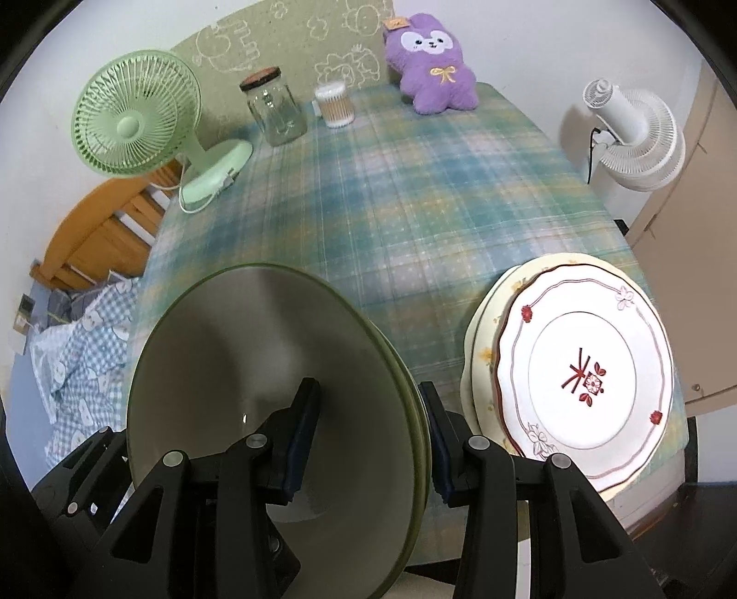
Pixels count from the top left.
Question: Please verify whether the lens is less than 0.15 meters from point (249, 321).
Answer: Yep.

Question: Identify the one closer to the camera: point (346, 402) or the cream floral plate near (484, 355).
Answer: point (346, 402)

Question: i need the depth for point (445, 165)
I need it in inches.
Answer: 13

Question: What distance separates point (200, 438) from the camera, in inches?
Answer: 4

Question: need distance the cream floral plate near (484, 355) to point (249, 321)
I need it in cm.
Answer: 15

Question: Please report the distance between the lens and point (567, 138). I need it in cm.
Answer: 55

